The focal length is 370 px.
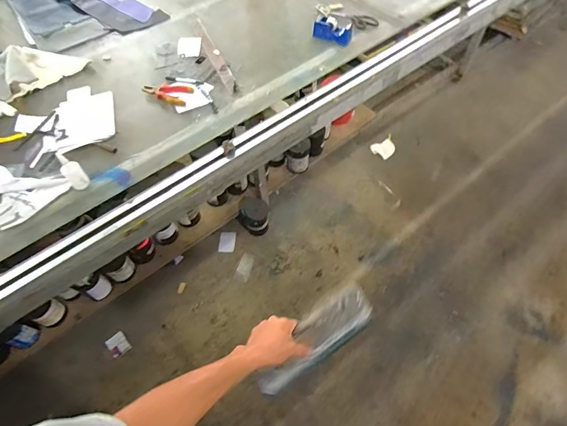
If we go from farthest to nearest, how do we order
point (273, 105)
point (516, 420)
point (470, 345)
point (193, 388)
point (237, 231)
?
point (237, 231), point (470, 345), point (516, 420), point (273, 105), point (193, 388)

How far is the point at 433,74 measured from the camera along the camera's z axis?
2.078 metres

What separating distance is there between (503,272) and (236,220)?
3.738 feet

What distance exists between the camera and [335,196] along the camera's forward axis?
1771 millimetres

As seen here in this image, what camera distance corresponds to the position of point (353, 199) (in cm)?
176.9

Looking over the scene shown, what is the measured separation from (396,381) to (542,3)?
2088 millimetres

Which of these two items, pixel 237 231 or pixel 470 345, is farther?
pixel 237 231

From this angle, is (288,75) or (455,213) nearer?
(288,75)

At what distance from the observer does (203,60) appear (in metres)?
1.189

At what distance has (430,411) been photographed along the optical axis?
1.285m

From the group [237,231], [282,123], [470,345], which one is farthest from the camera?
[237,231]

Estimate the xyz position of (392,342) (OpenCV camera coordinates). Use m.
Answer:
(0.410, 0.488, 1.409)

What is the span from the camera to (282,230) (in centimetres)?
165.6

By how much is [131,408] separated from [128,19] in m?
1.273

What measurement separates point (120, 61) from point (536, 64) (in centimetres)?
217.7

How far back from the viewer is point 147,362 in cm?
136.2

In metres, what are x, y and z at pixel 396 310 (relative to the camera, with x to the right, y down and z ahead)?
(0.442, 0.383, 1.469)

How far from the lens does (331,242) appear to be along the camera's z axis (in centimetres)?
163.9

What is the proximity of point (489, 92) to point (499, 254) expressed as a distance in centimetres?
92.1

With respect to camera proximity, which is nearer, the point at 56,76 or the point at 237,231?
the point at 56,76

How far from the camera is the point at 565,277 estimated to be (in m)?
1.489

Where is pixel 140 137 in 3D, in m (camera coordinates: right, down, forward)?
(-0.383, -0.204, 1.007)

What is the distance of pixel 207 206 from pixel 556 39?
226.3 centimetres
